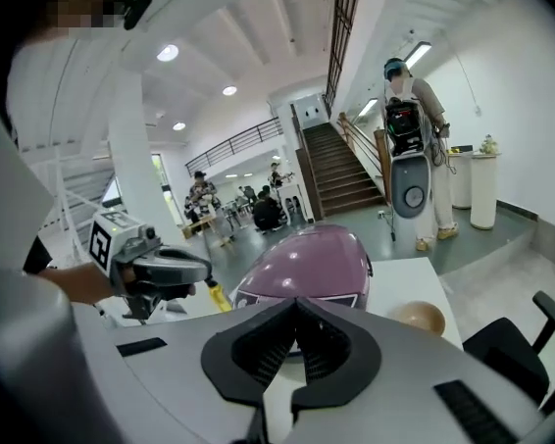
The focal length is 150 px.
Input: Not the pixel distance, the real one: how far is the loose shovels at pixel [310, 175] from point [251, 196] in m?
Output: No loose shovels in view, so I can't say.
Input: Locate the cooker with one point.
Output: [303, 267]
